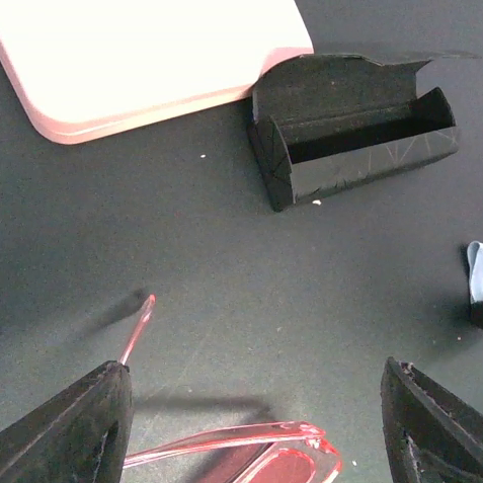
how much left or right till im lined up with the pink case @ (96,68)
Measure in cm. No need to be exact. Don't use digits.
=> Left: seven centimetres.
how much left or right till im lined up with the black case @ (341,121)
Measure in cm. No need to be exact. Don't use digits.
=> Right: six centimetres.
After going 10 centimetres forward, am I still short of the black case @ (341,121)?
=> Yes.
